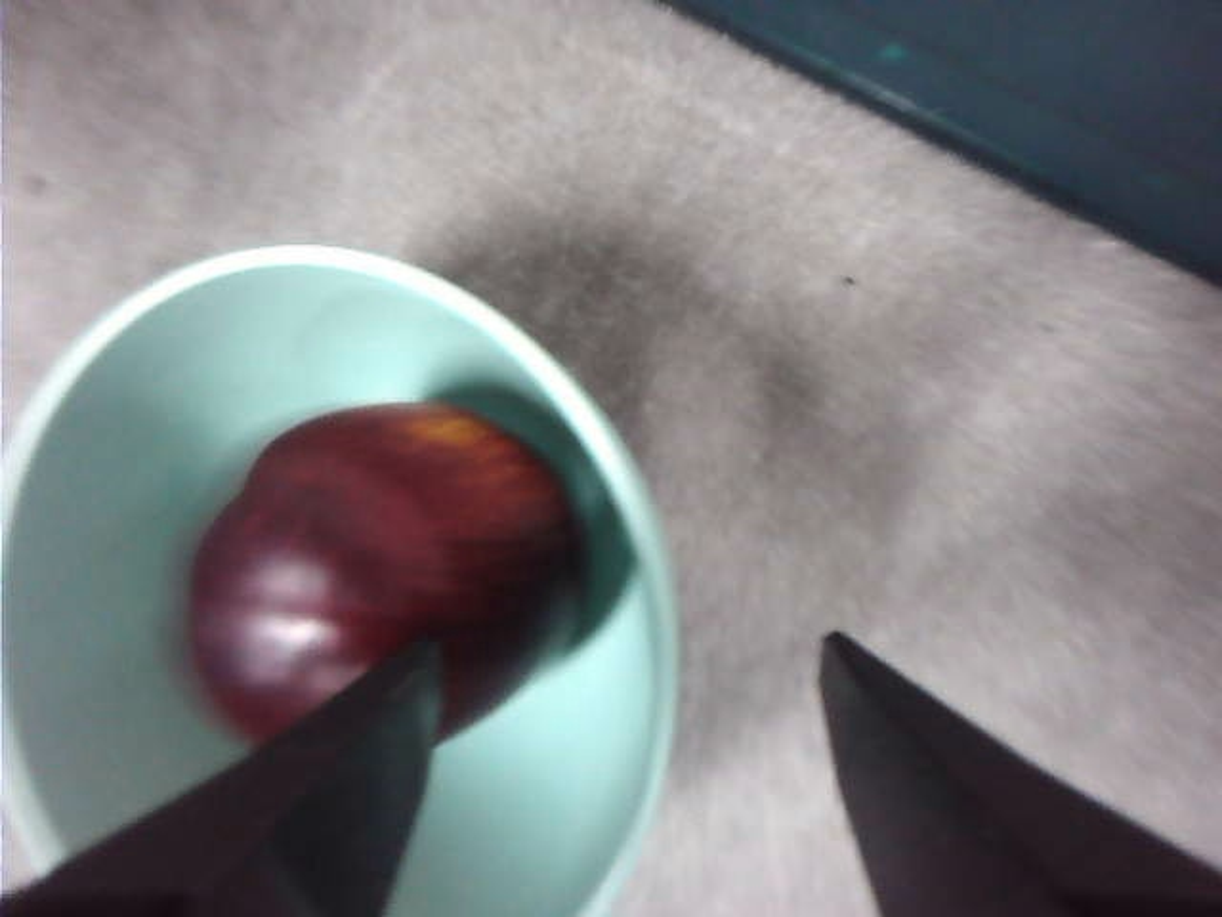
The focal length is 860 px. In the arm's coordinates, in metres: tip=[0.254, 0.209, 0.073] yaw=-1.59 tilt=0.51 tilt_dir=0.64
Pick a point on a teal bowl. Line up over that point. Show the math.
Teal bowl: at (115, 423)
Going straight down, the gripper lands at: (709, 615)
Offset right in the picture ~ -0.084 m
Offset up in the picture ~ 0.034 m
Picture right, in the arm's axes = (cos(yaw), sin(yaw)) = (cos(-1.59), sin(-1.59)) = (-0.019, -1.000)
Picture up, in the arm's axes = (-sin(yaw), cos(yaw)) = (1.000, -0.019)
Move = offset right * picture right + offset up * picture up = -0.084 * (-0.019, -1.000) + 0.034 * (1.000, -0.019) = (0.036, 0.083) m
Target = tip + move = (0.254, 0.209) + (0.036, 0.083) = (0.290, 0.292) m
Distance to move = sqrt(0.036**2 + 0.083**2) = 0.090 m
Lined up already (within 0.02 m)? 0.090 >= 0.02, so no
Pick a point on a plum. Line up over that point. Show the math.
Plum: at (373, 562)
Going straight down, the gripper lands at: (709, 615)
Offset right in the picture ~ -0.033 m
Offset up in the picture ~ 0.014 m
Picture right, in the arm's axes = (cos(yaw), sin(yaw)) = (cos(-1.59), sin(-1.59)) = (-0.019, -1.000)
Picture up, in the arm's axes = (-sin(yaw), cos(yaw)) = (1.000, -0.019)
Move = offset right * picture right + offset up * picture up = -0.033 * (-0.019, -1.000) + 0.014 * (1.000, -0.019) = (0.015, 0.033) m
Target = tip + move = (0.254, 0.209) + (0.015, 0.033) = (0.269, 0.242) m
Distance to move = sqrt(0.015**2 + 0.033**2) = 0.036 m
Lined up already (within 0.02 m)? 0.036 >= 0.02, so no
